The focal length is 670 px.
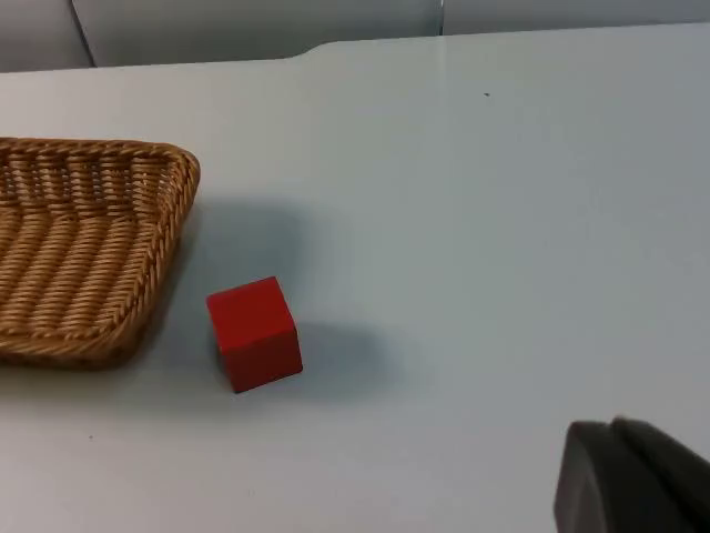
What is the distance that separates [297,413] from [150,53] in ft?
1.81

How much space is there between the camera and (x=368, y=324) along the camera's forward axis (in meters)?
0.50

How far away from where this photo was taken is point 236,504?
40.9 cm

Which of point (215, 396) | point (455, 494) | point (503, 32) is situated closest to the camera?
point (455, 494)

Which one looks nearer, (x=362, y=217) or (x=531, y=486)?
(x=531, y=486)

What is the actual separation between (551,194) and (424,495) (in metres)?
0.30

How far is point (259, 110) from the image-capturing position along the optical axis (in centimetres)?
68.5

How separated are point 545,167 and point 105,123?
42.6 cm

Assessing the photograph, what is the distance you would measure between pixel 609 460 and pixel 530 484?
329mm

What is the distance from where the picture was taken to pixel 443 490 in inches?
16.13

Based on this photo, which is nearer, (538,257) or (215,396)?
(215,396)

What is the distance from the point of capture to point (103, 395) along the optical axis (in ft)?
1.52

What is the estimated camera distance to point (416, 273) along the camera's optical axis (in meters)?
0.53

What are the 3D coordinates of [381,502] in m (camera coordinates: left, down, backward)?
(-0.016, 0.130, -0.406)

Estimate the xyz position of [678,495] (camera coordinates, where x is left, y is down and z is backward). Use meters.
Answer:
(-0.045, 0.029, -0.094)

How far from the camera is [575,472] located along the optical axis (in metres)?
0.11

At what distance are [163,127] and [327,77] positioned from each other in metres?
0.18

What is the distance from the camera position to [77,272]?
525mm

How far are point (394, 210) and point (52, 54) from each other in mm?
502

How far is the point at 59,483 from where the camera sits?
1.389 ft

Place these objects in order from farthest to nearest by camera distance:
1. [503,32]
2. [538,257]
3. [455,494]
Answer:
[503,32]
[538,257]
[455,494]

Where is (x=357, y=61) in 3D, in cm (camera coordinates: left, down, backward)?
(-0.4, -24.4, -73.8)
